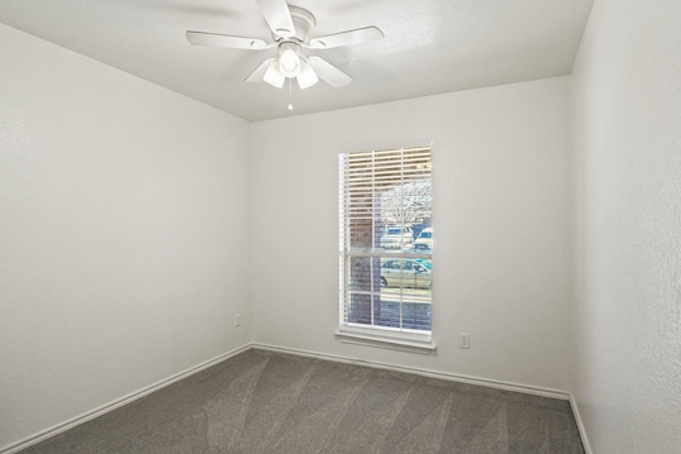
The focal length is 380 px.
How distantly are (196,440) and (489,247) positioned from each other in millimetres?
2569

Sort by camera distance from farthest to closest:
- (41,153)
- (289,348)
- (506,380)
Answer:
(289,348), (506,380), (41,153)

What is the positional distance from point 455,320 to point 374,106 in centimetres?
212

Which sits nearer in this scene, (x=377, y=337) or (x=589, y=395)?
(x=589, y=395)

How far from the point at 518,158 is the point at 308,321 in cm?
252

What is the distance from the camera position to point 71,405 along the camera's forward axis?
2.57m

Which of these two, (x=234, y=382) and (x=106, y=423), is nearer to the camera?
(x=106, y=423)

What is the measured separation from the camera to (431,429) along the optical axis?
2474 millimetres

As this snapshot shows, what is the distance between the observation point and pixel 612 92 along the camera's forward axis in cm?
158

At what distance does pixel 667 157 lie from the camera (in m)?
1.03

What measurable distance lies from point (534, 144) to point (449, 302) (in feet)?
4.88

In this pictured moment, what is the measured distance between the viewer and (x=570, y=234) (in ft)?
9.31

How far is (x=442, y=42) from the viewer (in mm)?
2403

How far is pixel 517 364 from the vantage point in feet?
9.97

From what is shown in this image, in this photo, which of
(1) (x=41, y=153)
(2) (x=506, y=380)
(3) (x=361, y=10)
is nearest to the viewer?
(3) (x=361, y=10)

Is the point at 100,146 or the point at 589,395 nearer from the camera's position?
the point at 589,395

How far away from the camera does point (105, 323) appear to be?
9.15 feet

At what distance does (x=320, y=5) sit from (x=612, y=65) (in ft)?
4.66

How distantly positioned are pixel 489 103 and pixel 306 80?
1677 millimetres

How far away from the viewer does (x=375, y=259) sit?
3.67 metres

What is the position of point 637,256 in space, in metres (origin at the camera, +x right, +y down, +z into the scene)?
(1.04, 0.10, 1.29)

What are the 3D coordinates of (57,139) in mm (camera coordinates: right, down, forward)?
(-1851, -572, 2509)

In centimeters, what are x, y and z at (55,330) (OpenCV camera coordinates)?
(-186, 68, 250)
